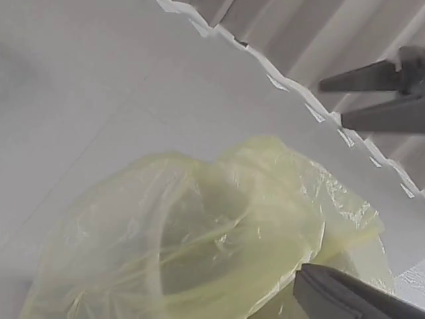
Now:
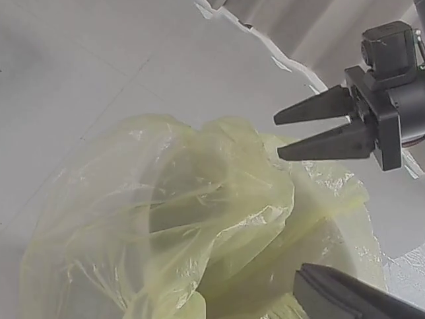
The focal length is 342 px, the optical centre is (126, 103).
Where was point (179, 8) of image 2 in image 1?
[174, 27]
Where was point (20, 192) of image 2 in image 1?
[13, 217]
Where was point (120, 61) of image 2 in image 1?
[117, 78]
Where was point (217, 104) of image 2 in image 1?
[215, 124]
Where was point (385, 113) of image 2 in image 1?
moved
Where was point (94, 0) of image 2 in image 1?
[90, 15]
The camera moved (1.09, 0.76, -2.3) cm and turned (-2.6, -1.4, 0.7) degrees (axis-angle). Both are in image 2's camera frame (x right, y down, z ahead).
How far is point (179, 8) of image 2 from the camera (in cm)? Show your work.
In image 1: (174, 27)
Lens distortion: small
Without the rotation = (174, 27) rotated by (2.6, 1.4, -0.7) degrees = (182, 10)
Disparity in x = 182 - 179 = 3 px, too small to triangulate
Depth by eye ≈ 117.8 cm
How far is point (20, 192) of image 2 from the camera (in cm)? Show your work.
In image 1: (13, 217)
Lens distortion: too large to triangulate
Depth by eye ≈ 44.8 cm
